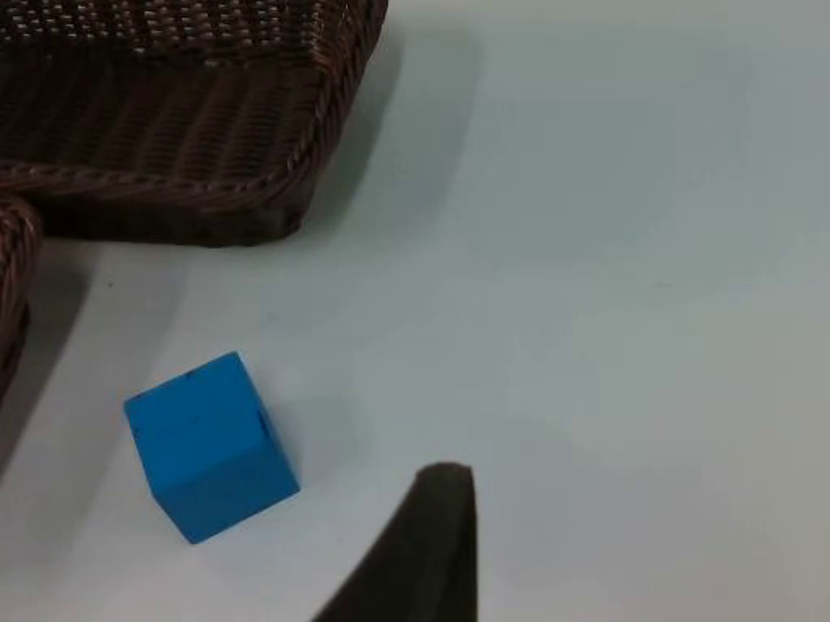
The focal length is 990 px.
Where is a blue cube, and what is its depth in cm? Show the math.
Location: (208, 445)
Edge pixels: (174, 377), (240, 520)
Apparent size = sqrt((240 - 174)^2 + (520 - 377)^2) = 157 px
Actual size ≈ 6.6 cm
Depth = focal length * actual size / apparent size = 990 * 6.6 / 157 = 41.6 cm
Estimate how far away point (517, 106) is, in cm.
57.7
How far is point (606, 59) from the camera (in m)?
0.597
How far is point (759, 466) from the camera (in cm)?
42.0
